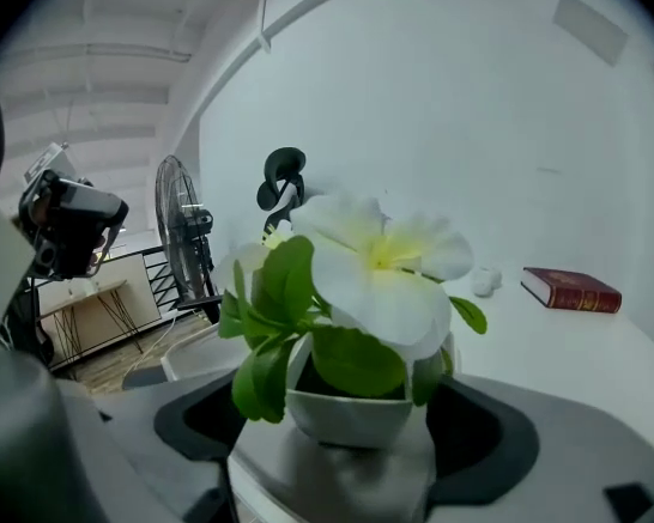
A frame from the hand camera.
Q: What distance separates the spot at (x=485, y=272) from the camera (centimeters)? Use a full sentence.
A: The range from the camera to the spot at (x=485, y=272) is 32.1cm.
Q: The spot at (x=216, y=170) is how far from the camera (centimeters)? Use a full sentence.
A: From where the picture was taken, the spot at (x=216, y=170) is about 117.0cm away.
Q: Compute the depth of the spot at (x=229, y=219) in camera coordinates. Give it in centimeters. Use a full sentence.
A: In camera coordinates, the spot at (x=229, y=219) has a depth of 114.8cm.
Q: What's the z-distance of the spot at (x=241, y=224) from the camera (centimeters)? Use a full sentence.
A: Looking through the camera, the spot at (x=241, y=224) is about 106.0cm away.
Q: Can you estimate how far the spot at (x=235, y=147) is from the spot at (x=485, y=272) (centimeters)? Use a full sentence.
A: The distance from the spot at (x=485, y=272) to the spot at (x=235, y=147) is 133.9cm.
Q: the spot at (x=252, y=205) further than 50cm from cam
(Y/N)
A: Y
